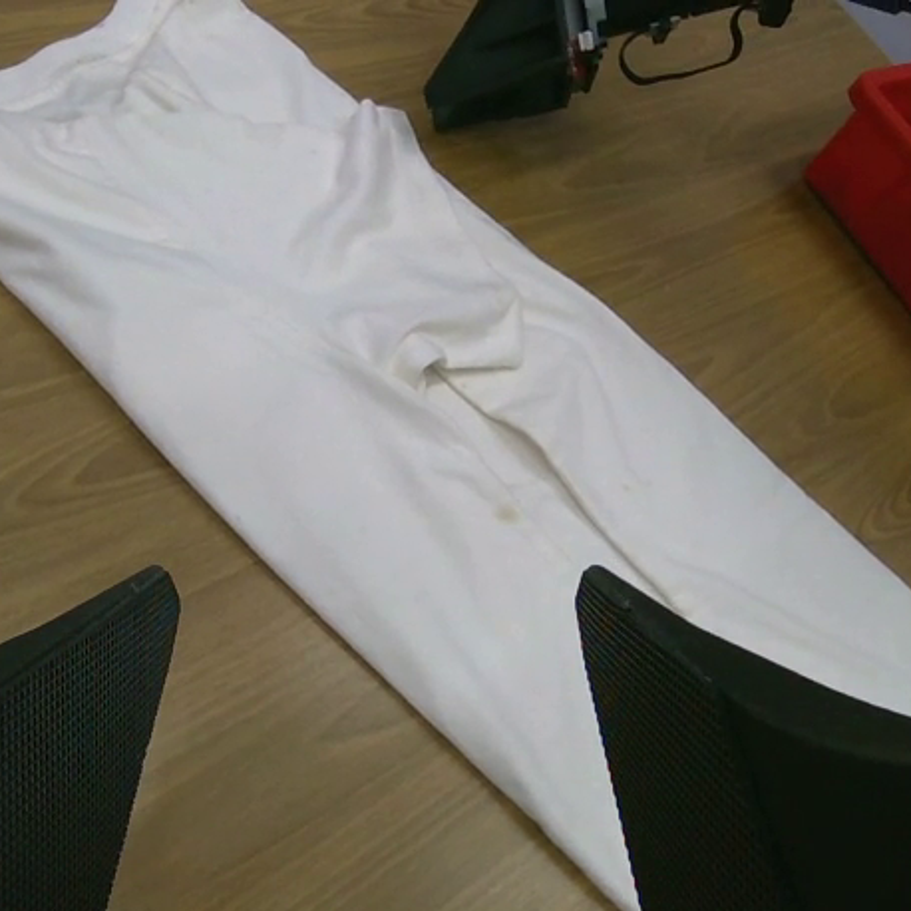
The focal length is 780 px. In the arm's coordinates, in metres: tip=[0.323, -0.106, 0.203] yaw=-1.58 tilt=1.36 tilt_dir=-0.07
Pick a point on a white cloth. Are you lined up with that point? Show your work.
White cloth: pixel (432, 432)
Going straight down, the gripper lands at: (260, 744)
Offset right in the picture ≈ 0.069 m
Offset up in the picture ≈ 0.144 m
Picture right, in the arm's axes = (cos(yaw), sin(yaw)) = (cos(-1.58), sin(-1.58)) = (-0.009, -1.000)
Picture up, in the arm's axes = (-sin(yaw), cos(yaw)) = (1.000, -0.009)
Move = offset right · picture right + offset up · picture up = 0.069 · (-0.009, -1.000) + 0.144 · (1.000, -0.009) = (0.143, -0.070) m
Goal = tip + move = (0.323, -0.106) + (0.143, -0.070) = (0.466, -0.176) m
Length of the move = √(0.143² + (-0.070)²) = 0.159 m
Lined up (within 0.02 m)? 0.159 ≥ 0.02, so no
